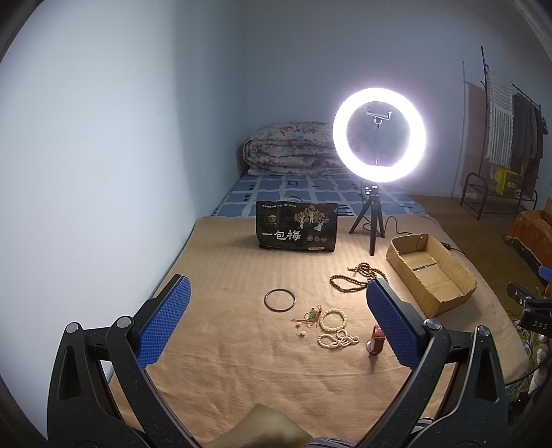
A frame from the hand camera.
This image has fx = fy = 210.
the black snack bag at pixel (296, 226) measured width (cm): 14.0
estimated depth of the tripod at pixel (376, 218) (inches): 23.1
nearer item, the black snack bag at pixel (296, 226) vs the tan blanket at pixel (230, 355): tan blanket
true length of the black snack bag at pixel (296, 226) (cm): 23.3
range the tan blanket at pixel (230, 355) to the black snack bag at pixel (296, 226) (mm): 388
